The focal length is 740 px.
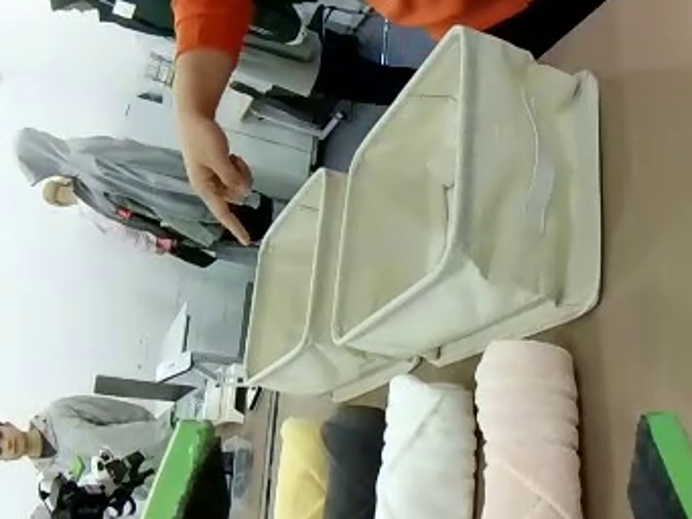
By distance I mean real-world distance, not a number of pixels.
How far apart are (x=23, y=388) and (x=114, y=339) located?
75.1 cm

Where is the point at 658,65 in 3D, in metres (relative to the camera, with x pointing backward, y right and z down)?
(-0.517, 0.237, -0.150)

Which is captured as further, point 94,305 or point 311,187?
point 94,305

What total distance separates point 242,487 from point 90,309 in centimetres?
312.2

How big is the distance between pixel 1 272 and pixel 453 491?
4.836 metres

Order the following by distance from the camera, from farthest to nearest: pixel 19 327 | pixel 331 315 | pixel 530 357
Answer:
1. pixel 19 327
2. pixel 331 315
3. pixel 530 357

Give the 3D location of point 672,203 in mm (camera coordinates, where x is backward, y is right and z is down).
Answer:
(-477, 226, -39)

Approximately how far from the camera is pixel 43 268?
4900 mm

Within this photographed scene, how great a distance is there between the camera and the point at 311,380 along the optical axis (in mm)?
885

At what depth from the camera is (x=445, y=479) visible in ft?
2.042

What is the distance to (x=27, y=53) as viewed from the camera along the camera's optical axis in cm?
480.2

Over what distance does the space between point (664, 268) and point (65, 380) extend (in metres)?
5.002

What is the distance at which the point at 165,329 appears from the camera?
523.5 cm

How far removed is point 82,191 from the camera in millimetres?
3055

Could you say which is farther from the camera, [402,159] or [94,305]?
[94,305]

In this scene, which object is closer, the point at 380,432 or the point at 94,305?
the point at 380,432

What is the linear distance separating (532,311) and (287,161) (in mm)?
4203

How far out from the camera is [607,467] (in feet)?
1.596

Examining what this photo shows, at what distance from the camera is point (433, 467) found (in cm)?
62.4

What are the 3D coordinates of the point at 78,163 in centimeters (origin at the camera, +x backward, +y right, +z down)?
(-294.8, -112.9, -39.4)

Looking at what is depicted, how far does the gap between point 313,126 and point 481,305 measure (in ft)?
13.388

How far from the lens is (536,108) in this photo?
1.867 ft

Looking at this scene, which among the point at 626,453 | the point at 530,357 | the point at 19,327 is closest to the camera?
the point at 626,453
